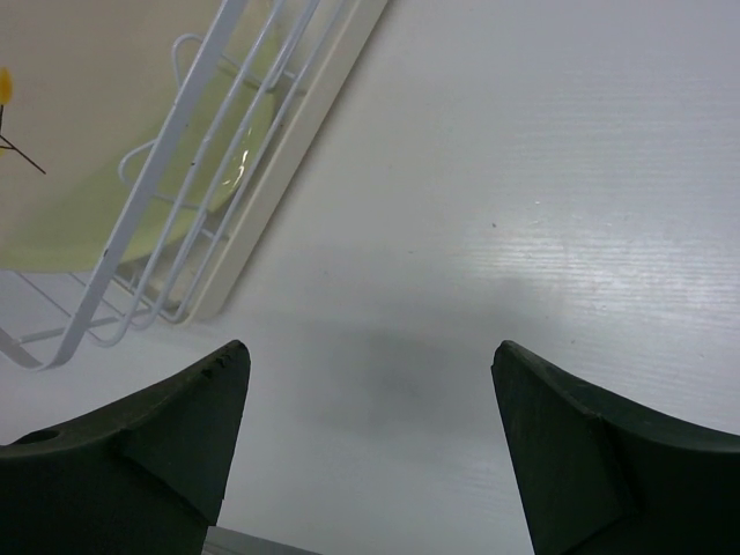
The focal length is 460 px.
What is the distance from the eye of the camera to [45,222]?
22.7cm

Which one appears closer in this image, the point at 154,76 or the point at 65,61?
the point at 65,61

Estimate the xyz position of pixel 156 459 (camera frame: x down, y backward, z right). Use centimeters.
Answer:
(3.4, -8.6, -4.2)

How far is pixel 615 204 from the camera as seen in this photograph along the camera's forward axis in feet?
0.858

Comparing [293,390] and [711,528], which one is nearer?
[711,528]

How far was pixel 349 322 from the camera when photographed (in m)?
0.308

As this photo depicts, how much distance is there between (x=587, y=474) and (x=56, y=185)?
0.836 ft

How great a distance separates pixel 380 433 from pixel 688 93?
27.3 centimetres

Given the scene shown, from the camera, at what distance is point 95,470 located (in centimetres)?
6.8

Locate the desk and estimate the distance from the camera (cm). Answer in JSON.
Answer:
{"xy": [555, 174], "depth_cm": 27.1}

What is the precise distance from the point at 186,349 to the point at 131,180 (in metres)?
0.155

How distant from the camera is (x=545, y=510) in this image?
0.104m

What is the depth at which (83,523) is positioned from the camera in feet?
0.214

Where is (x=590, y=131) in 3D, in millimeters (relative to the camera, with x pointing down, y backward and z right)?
(-88, -266, 126)

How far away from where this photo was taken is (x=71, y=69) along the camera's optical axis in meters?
0.203

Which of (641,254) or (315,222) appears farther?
(315,222)

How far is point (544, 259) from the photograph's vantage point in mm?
273

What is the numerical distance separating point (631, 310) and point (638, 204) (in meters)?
0.061
